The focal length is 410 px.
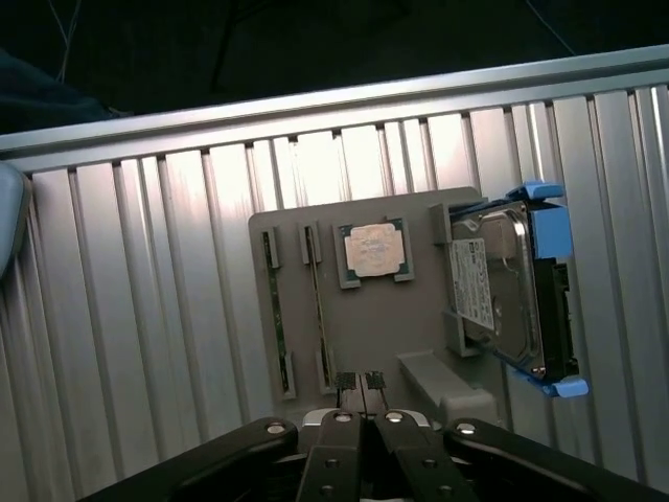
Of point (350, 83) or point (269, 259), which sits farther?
point (350, 83)

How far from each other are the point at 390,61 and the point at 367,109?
2.929 feet

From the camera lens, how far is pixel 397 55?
1.157 meters

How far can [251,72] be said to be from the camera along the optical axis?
1143mm

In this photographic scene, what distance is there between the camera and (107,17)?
1.170 m

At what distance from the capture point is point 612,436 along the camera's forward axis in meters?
0.382

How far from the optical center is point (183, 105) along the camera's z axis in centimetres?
114.9

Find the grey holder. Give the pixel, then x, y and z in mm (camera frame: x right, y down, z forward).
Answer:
[382,319], at (43, 56, 366)

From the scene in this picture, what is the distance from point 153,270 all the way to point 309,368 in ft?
0.544

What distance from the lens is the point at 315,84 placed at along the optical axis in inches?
45.04

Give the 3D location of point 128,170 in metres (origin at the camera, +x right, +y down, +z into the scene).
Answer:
(-0.185, -0.077, 0.369)

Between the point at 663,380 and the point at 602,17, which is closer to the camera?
the point at 663,380

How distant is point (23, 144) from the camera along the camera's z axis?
36.4 centimetres

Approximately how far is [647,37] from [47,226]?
1.595m

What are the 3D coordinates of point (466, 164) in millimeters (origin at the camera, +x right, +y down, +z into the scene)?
(123, -84, 377)

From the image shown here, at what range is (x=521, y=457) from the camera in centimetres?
9.0

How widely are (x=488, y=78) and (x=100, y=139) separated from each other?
35.7cm

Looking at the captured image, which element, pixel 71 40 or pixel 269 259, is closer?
pixel 269 259
